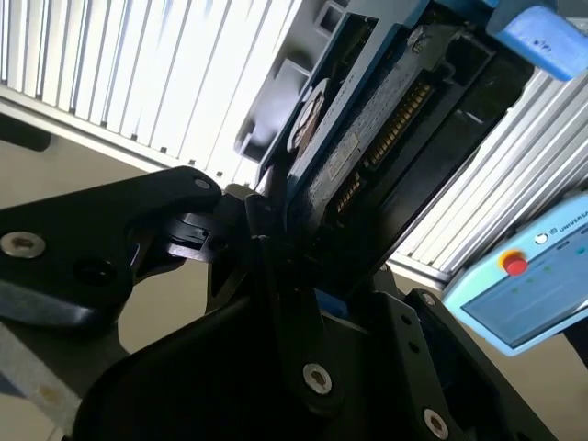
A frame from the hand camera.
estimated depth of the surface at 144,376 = 2.4 in.
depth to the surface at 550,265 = 21.1 in.
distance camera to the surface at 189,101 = 17.9 in.
